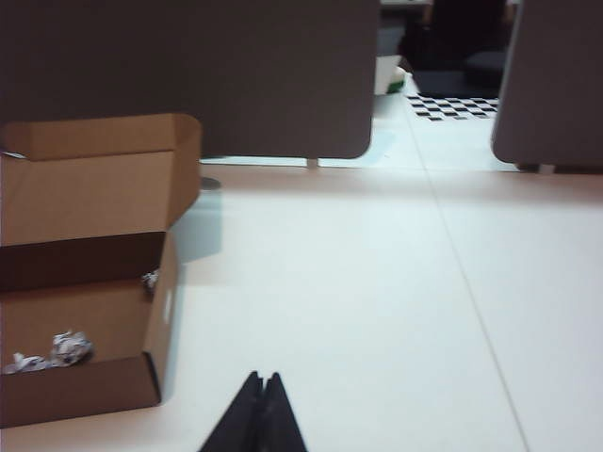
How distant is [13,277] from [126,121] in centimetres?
25.8

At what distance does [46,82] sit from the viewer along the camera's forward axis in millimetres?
703

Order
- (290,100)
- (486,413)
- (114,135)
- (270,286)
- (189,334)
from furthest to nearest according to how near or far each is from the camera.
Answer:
(290,100), (114,135), (270,286), (189,334), (486,413)

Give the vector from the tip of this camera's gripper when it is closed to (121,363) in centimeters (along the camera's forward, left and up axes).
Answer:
(23.3, 13.3, -6.9)

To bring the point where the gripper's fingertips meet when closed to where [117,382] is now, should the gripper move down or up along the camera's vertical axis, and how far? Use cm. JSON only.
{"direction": "down", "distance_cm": 8.7}

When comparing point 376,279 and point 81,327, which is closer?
point 81,327

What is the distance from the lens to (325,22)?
2.060 ft

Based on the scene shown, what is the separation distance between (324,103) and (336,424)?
1.632ft

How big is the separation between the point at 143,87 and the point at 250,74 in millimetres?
177

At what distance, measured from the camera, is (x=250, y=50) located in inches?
25.77

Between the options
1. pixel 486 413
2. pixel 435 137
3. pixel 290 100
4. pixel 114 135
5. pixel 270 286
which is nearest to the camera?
pixel 486 413

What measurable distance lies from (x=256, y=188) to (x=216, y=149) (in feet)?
0.39

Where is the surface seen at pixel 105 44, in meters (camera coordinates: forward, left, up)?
(0.662, 0.310, 0.277)

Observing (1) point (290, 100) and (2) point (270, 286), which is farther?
(1) point (290, 100)

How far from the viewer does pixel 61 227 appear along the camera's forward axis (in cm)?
49.0

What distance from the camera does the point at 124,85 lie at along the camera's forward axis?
0.70 metres

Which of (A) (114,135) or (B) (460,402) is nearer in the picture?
(B) (460,402)

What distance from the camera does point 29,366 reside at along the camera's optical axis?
36.9 centimetres

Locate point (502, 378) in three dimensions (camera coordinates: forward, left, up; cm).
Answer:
(39.3, -17.9, -14.0)

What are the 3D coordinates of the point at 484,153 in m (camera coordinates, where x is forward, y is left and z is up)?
(0.834, -0.345, 0.139)

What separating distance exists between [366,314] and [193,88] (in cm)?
46.5

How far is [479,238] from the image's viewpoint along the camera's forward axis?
58.4cm

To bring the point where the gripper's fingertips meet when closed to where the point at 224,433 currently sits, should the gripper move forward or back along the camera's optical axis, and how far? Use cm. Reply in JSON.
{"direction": "back", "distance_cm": 1.8}

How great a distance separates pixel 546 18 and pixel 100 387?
71.0 centimetres

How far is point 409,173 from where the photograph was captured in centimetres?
75.3

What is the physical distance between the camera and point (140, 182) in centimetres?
56.4

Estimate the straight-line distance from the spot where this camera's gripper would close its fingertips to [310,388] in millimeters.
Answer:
306
